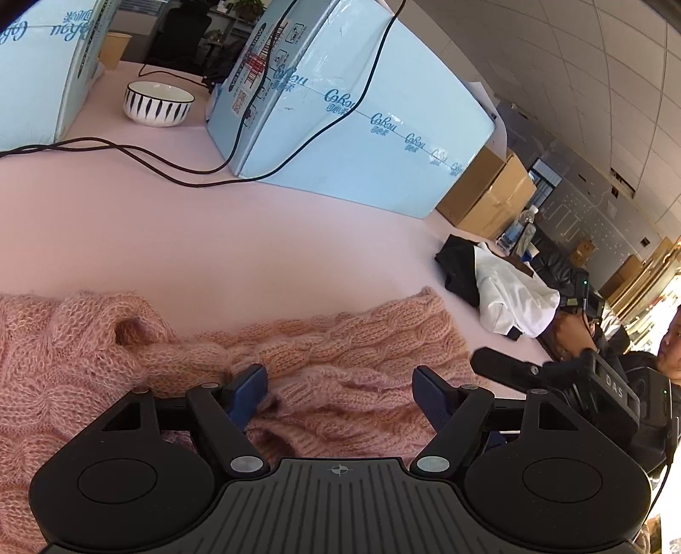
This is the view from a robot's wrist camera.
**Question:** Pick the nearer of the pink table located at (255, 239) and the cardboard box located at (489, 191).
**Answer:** The pink table

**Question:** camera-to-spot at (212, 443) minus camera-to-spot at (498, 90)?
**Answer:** -4.476m

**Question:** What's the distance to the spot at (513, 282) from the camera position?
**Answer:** 0.478m

